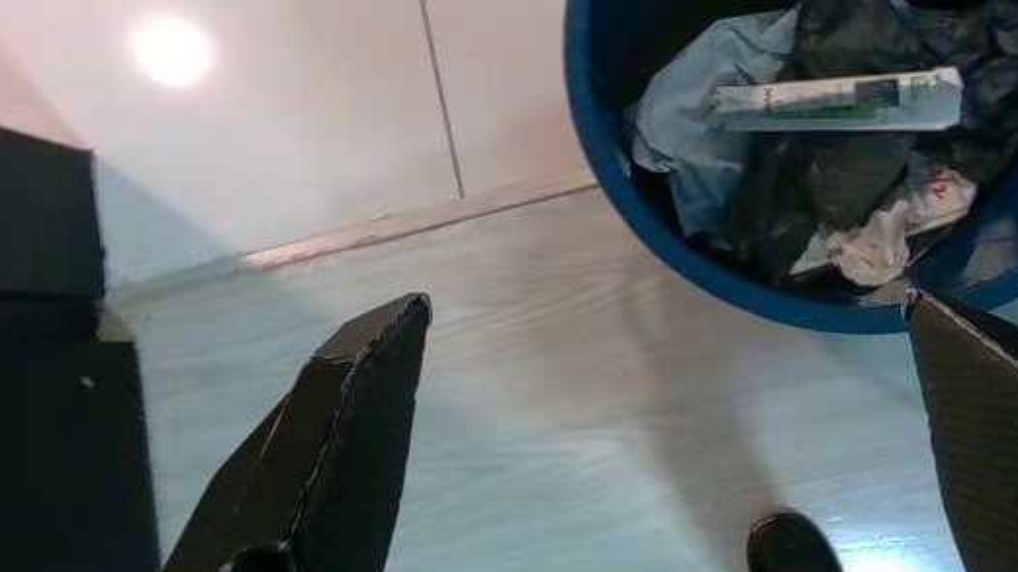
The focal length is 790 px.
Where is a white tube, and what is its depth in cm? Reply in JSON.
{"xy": [840, 98], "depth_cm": 45.3}
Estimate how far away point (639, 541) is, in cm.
63.2
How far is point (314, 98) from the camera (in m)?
0.723
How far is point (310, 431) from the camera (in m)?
0.076
